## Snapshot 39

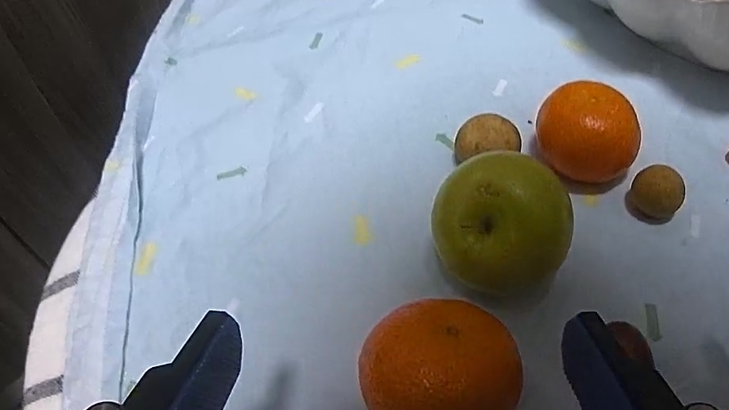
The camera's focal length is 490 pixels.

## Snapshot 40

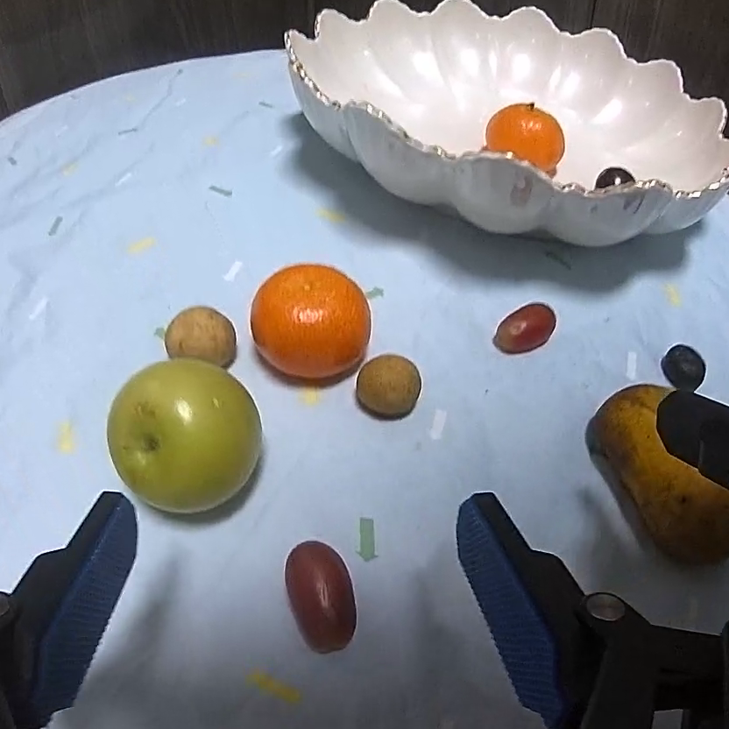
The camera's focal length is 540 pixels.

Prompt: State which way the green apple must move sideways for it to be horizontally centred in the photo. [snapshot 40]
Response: right

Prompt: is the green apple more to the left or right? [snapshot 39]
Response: right

